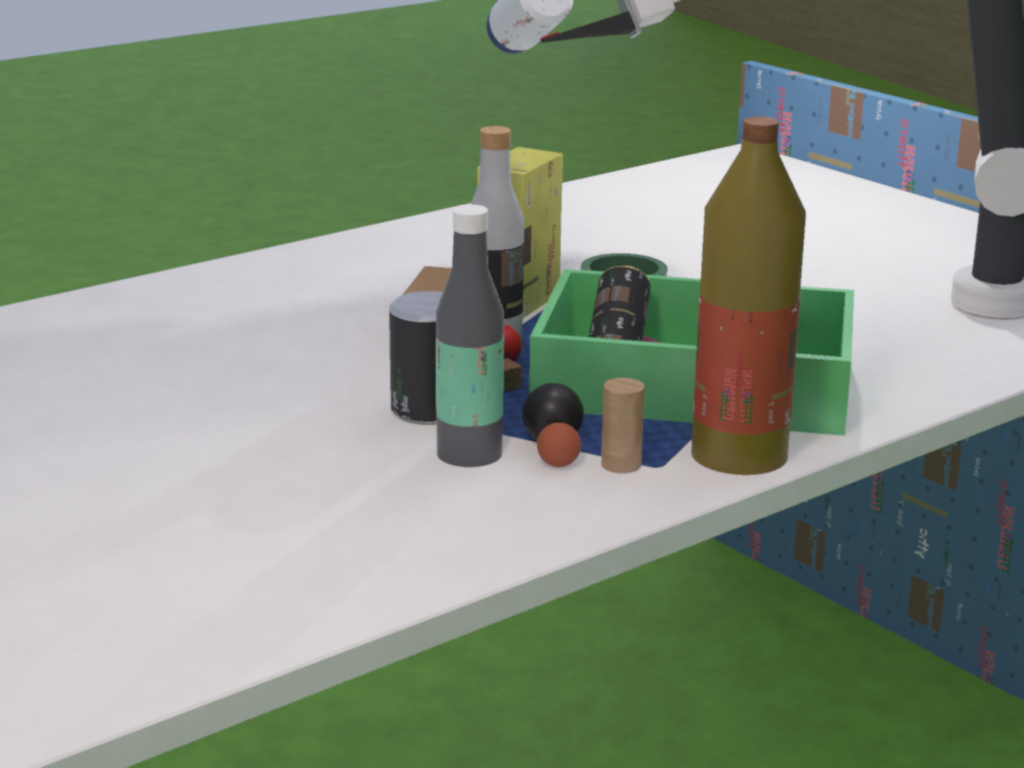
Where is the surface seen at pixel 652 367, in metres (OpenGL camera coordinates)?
(0.132, 0.016, -1.696)

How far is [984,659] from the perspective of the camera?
2.514 meters

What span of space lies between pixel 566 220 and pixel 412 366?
2.195 ft

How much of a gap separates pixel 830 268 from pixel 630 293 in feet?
1.422

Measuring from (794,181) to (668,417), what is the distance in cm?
85.1

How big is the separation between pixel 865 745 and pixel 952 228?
0.685 meters

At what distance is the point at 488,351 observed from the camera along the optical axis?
1.577m

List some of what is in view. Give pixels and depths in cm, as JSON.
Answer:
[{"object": "jar", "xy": [524, 22], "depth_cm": 198.6}, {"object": "ball", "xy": [559, 445], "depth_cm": 159.3}]

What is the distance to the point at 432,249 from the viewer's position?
2181 mm

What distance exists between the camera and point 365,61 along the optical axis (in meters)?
6.090

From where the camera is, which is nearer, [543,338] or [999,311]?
[543,338]

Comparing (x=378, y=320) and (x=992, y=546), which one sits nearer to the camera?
(x=378, y=320)

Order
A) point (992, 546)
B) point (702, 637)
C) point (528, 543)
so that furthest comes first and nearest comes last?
point (702, 637), point (992, 546), point (528, 543)

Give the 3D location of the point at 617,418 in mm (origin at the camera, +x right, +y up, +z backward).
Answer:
(93, -30, -1585)

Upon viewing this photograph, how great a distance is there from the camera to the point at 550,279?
2008 millimetres

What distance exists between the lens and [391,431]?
1.685 m

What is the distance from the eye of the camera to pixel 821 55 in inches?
244.13

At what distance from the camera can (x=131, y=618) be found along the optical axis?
53.64 inches
